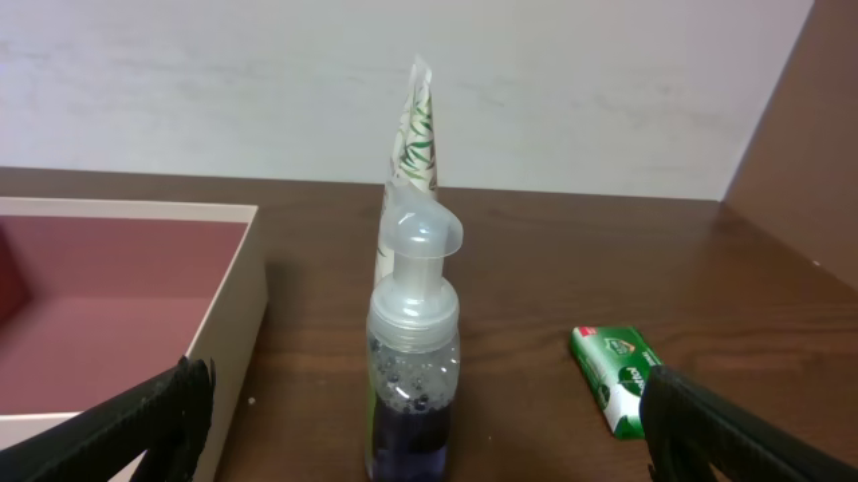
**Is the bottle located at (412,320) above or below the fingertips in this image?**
The bottle located at (412,320) appears above the fingertips in the image.

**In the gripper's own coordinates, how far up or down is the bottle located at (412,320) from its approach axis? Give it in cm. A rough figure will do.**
Move the gripper 4 centimetres down.

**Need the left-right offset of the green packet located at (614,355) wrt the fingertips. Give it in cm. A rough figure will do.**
Probably 14 centimetres to the right.

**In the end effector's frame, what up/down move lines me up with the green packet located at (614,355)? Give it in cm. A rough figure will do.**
It's 14 centimetres down in the gripper's frame.

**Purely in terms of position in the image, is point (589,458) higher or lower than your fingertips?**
Point (589,458) is lower in the image.

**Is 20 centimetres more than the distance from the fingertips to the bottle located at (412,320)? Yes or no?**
yes

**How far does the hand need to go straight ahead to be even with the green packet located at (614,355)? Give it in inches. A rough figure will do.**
7 inches along the approach axis.

